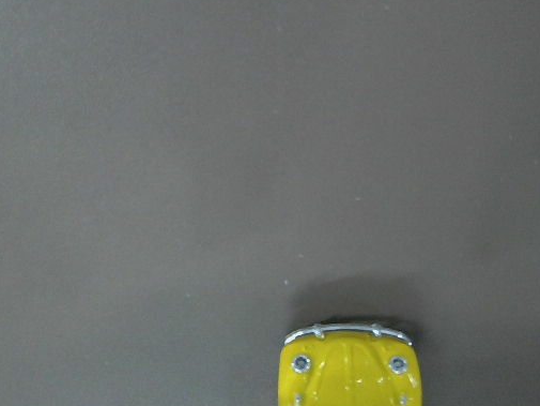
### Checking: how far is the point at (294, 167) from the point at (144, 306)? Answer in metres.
0.075 metres

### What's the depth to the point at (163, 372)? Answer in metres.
0.191 metres

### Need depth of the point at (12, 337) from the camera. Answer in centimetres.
18.9 centimetres

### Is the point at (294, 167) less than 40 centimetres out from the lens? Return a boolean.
true

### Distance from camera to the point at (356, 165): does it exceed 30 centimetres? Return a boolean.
false

